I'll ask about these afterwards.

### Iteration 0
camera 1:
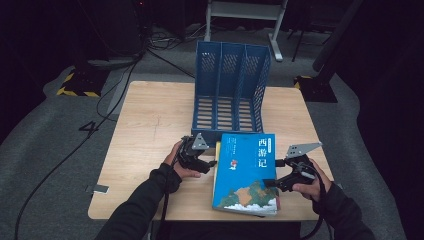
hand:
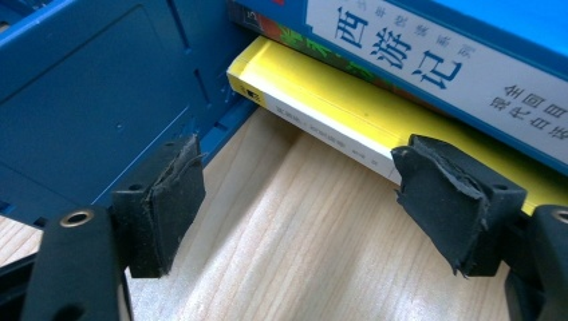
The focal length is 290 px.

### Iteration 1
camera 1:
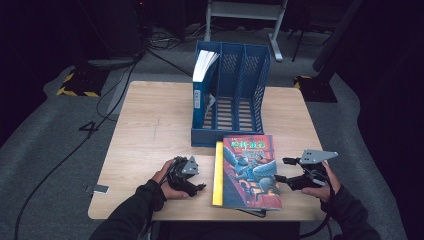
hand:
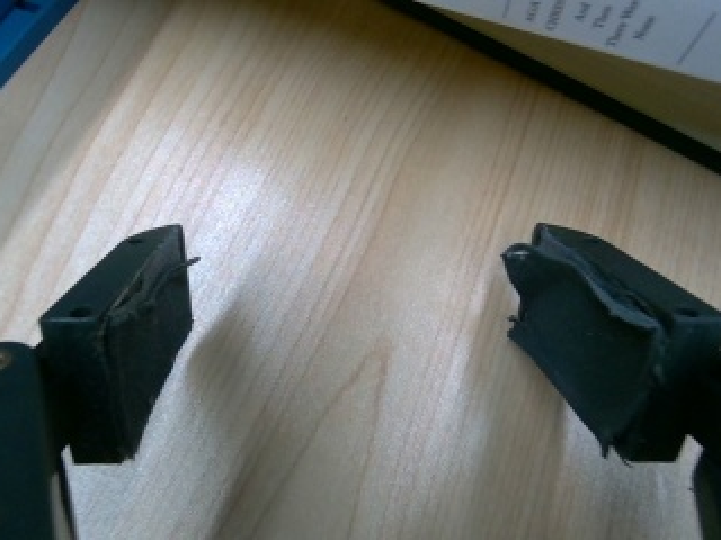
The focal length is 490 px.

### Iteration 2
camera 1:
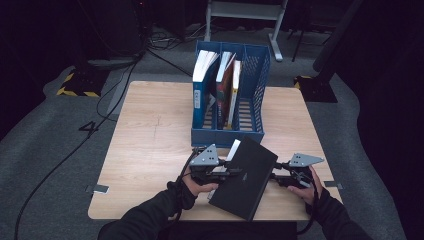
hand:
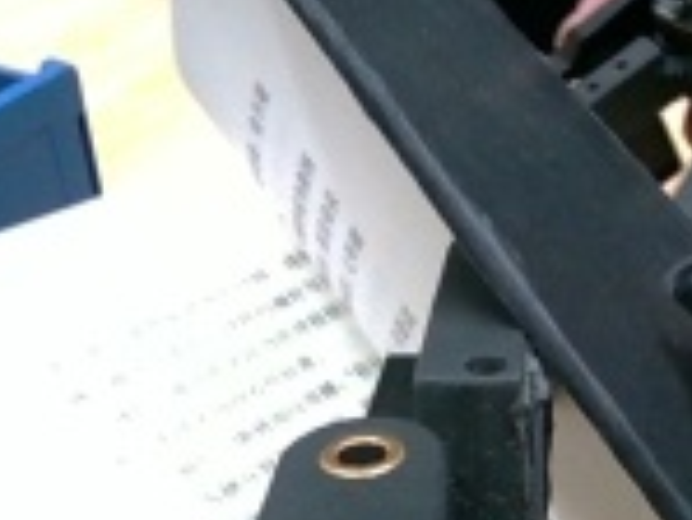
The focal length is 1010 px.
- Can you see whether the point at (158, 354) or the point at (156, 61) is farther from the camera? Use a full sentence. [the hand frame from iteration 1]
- Comparing how far the point at (158, 354) and the point at (156, 61) are from the camera, the farther is the point at (156, 61).
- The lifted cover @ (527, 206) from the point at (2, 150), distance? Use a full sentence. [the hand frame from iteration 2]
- The 3D distance between the lifted cover @ (527, 206) and the point at (2, 150) comes to 17.1 centimeters.
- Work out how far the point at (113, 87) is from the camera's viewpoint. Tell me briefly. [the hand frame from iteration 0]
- The depth of the point at (113, 87) is 10.0 centimeters.
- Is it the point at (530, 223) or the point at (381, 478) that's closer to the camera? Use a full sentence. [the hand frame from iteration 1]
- The point at (530, 223) and the point at (381, 478) differ in depth, and the closer of them is the point at (381, 478).
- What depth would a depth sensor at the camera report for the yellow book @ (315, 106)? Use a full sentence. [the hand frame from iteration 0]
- From where the picture was taken, the yellow book @ (315, 106) is about 11.4 centimeters away.
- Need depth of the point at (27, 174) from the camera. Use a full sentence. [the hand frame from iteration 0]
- Along the camera's viewing axis, the point at (27, 174) is 8.9 centimeters out.
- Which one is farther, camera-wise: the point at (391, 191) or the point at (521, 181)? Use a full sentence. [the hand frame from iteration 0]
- Of the point at (391, 191) and the point at (521, 181), the more remote from the camera is the point at (391, 191).
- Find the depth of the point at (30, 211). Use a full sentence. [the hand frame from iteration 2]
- Relative to the camera, the point at (30, 211) sits at a depth of 26.1 centimeters.
